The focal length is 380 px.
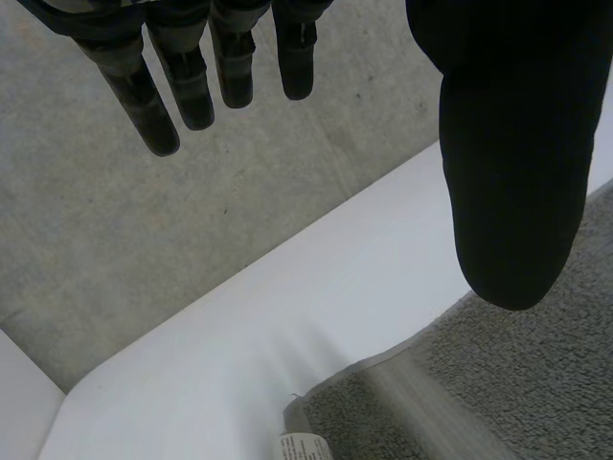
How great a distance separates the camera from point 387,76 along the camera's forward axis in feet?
2.25

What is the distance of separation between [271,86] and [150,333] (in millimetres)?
445

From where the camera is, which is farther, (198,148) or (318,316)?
(198,148)

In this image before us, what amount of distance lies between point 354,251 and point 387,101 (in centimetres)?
35.3

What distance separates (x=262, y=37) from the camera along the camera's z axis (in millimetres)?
600

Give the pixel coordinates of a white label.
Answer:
(297,447)

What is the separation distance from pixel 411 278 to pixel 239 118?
0.39 meters

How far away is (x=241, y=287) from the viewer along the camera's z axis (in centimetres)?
57.6

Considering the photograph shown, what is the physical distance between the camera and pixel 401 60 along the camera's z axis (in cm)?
69.2

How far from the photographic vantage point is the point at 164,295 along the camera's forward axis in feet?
2.00

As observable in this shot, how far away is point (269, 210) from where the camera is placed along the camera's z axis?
2.126 feet

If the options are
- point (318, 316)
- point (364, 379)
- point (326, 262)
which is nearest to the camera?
point (364, 379)

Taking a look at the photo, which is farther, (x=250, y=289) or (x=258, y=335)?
(x=250, y=289)

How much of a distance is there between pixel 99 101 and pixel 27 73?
89 mm

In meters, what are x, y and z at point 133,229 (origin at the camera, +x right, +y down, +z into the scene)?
(-0.268, -0.006, 0.578)

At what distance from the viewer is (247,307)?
501mm

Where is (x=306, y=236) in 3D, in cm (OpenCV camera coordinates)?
(-0.1, 0.5, 63.1)

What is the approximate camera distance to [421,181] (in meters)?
0.58

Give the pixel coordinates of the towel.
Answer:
(537, 384)
